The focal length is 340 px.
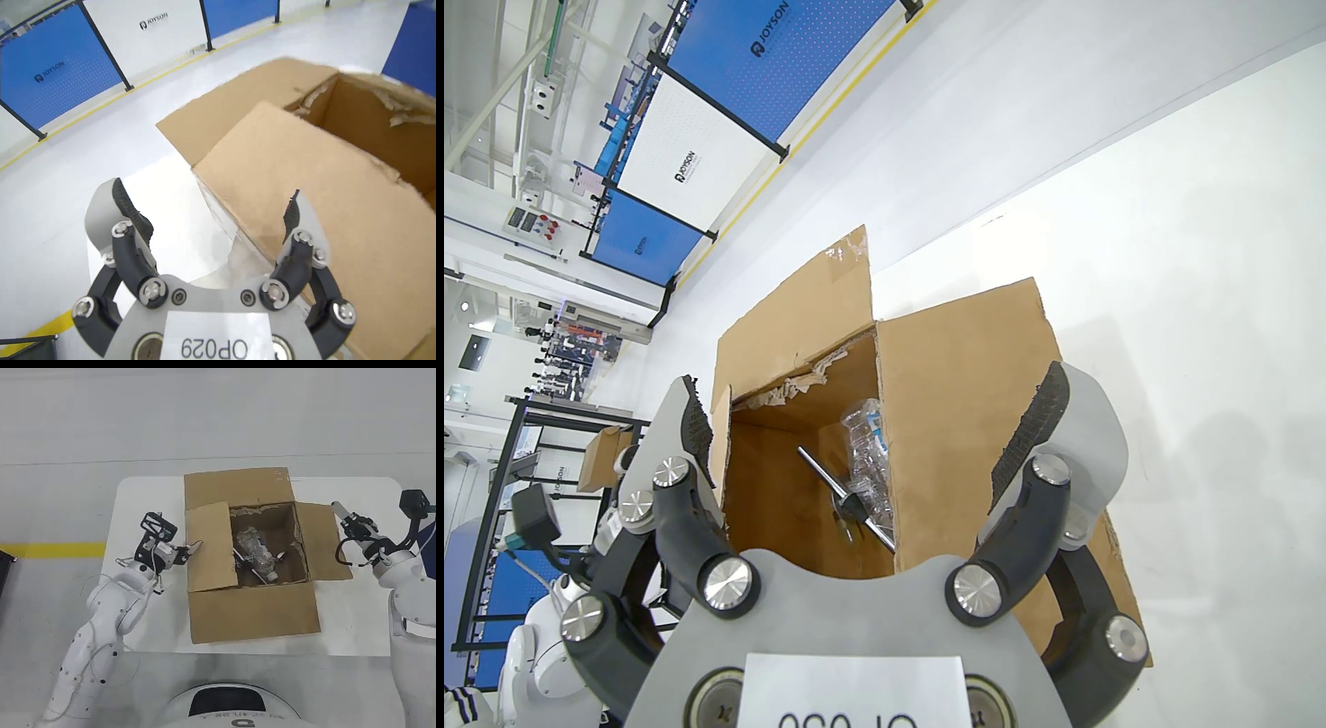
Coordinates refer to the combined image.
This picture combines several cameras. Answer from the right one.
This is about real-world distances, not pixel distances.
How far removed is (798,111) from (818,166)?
0.673 metres

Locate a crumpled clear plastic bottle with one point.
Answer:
(866, 461)

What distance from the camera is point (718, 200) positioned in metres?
3.244

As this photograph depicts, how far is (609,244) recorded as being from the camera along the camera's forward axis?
3636 mm

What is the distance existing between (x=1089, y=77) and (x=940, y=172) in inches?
24.41

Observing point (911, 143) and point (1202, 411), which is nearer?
point (1202, 411)

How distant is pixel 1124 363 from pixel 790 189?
280.0cm

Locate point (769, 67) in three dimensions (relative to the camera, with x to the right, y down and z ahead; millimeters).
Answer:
(-835, -2138, 2226)

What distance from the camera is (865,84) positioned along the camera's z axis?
2.186 metres

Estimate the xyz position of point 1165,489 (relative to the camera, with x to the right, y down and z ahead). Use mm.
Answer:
(214, 96, 255)

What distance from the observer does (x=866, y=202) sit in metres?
1.774

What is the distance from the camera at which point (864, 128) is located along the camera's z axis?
201.4 centimetres

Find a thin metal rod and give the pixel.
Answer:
(824, 472)

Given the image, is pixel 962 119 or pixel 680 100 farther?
pixel 680 100

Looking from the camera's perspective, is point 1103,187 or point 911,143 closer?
point 1103,187

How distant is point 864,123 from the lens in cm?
205.0

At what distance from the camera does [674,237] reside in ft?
11.870

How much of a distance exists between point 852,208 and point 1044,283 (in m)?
1.722

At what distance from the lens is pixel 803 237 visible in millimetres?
2150
